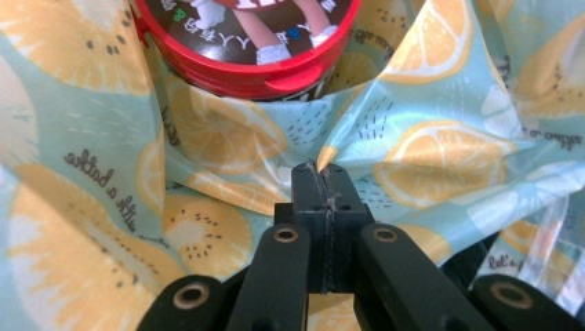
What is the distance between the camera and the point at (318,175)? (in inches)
3.8
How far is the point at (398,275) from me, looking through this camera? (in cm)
5.7
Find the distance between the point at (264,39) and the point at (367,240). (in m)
0.055
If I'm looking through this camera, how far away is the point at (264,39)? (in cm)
7.5
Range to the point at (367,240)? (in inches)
2.7
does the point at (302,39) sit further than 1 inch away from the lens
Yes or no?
yes
